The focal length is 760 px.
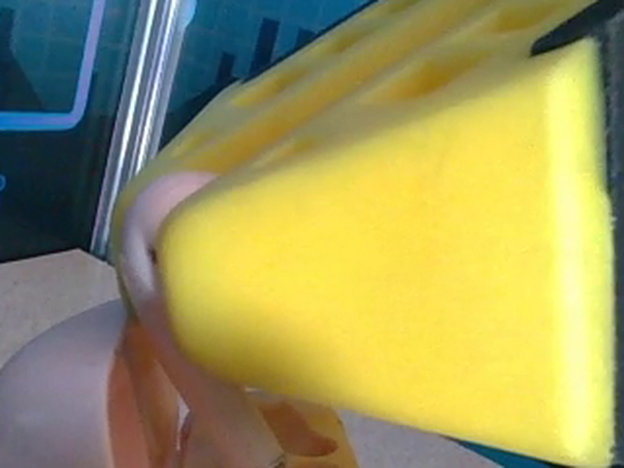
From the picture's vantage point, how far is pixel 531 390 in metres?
0.06

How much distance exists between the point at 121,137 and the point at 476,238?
0.82 meters

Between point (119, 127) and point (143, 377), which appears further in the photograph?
point (119, 127)

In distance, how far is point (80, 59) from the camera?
2.517 feet

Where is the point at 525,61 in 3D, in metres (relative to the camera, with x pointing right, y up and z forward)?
(0.016, 0.013, 0.059)

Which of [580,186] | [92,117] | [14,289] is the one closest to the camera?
[580,186]

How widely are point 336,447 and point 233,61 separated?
76.3 centimetres

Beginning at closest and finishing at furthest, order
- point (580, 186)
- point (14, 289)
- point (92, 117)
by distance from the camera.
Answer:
1. point (580, 186)
2. point (14, 289)
3. point (92, 117)

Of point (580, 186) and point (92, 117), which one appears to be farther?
point (92, 117)

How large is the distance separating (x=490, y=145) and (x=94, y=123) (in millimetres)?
810

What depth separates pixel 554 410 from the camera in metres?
0.06

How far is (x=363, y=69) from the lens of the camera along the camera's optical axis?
9.0 centimetres

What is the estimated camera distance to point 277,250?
2.43 inches

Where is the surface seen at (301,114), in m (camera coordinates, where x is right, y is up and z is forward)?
(-0.001, 0.013, 0.086)

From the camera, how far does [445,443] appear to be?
66.9cm

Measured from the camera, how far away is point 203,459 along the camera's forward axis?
0.250 ft

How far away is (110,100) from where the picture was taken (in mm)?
828

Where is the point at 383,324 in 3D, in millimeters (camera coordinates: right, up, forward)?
(6, -7, 62)

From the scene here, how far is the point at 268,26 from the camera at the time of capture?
78.5cm

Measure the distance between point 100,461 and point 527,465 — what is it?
69.7 centimetres

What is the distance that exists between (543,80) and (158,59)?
0.81 meters

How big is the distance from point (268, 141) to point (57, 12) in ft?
2.33

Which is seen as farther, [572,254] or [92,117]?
[92,117]
